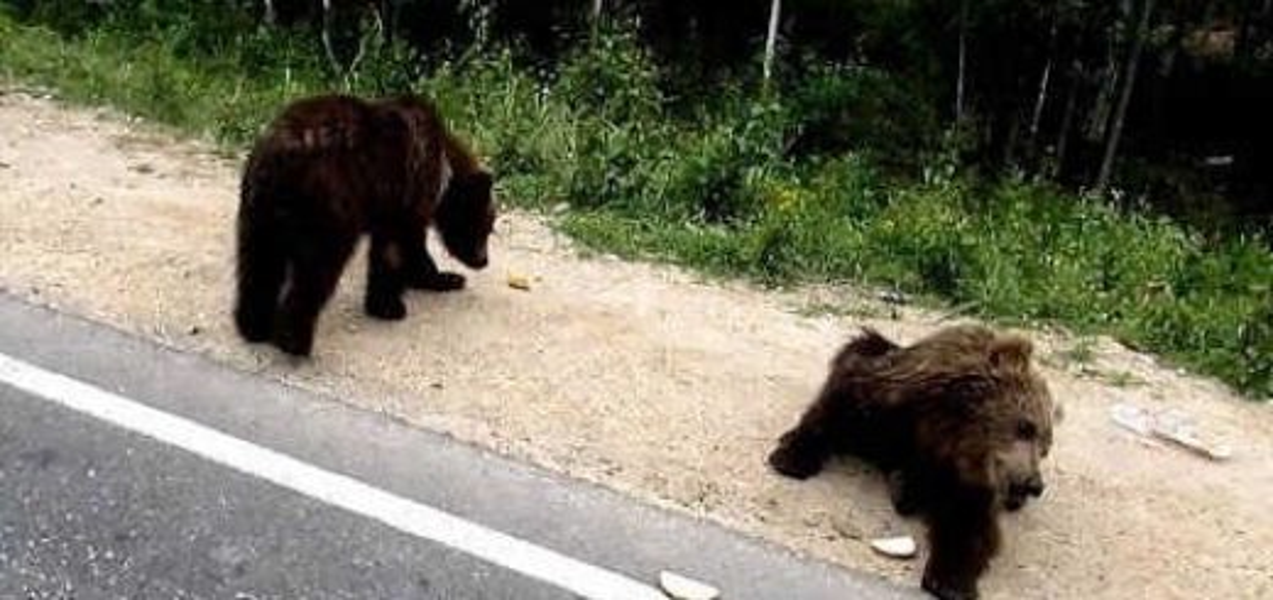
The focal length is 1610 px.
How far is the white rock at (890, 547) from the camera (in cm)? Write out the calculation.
Opposite edges: (870, 547), (918, 547)
Actual size ≈ 14.2 cm
Size in pixels = 918 - 870 = 48 px
Distance from the camera = focal length · actual size / size in pixels = 1610 · 14.2 / 48 = 476.3 cm
